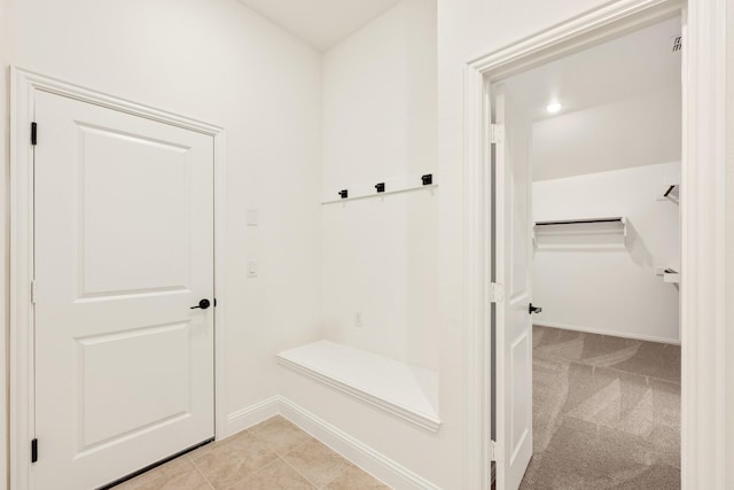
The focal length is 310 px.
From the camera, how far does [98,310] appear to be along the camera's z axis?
1.68 metres

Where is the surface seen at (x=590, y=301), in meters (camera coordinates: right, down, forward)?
(3.29, 0.83, 4.52)

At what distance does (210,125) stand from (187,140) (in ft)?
0.64

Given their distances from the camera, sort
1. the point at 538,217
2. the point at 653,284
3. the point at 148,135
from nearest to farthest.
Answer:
1. the point at 148,135
2. the point at 653,284
3. the point at 538,217

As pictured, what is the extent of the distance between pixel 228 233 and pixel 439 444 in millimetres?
1867

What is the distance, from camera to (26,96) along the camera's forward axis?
147cm

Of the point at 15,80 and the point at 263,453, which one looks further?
the point at 263,453

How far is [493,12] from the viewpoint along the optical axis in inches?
53.6

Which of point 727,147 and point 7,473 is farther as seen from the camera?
point 7,473

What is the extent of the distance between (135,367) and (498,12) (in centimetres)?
264

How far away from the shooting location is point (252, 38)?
7.75 ft

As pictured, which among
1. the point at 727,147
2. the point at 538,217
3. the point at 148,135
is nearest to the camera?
the point at 727,147

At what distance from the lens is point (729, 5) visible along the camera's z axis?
0.89 metres

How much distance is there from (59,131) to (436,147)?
213 centimetres

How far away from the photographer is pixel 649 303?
13.3ft

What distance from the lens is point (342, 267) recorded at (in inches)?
107

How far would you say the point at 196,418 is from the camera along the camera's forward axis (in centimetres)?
204

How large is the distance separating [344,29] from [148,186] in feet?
6.52

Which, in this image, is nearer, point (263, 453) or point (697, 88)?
point (697, 88)

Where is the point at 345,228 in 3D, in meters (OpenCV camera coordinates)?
(-0.19, -0.14, 2.69)

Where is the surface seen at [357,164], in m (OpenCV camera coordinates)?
(-0.08, -0.68, 2.60)

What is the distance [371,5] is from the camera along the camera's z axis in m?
2.33

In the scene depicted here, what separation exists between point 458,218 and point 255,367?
6.23 ft
